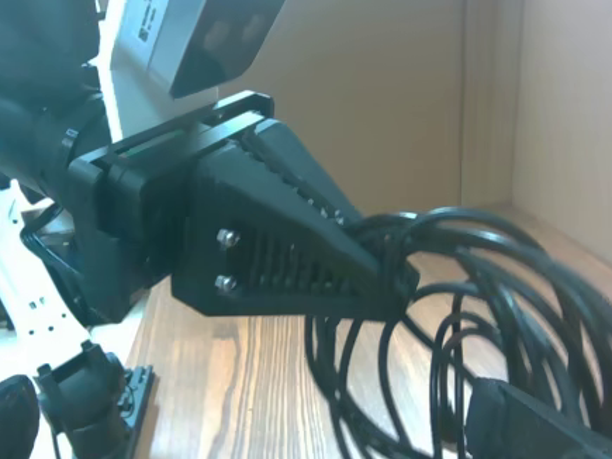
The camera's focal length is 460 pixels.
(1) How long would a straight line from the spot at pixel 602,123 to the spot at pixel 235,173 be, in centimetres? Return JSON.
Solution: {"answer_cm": 76.7}
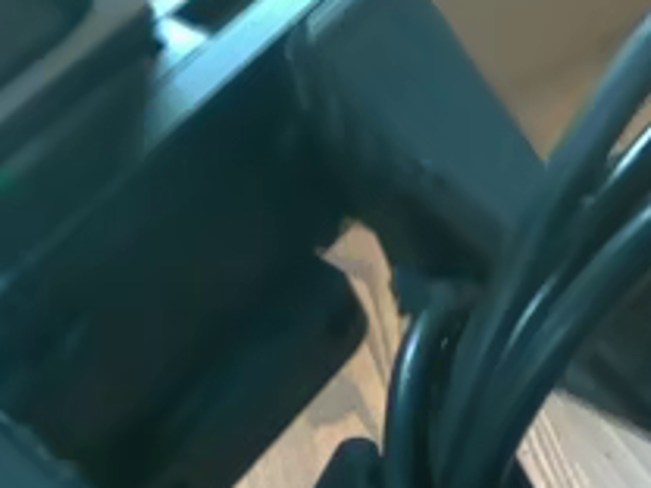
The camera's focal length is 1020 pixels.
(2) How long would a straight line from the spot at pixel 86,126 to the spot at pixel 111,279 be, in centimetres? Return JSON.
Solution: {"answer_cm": 2.0}
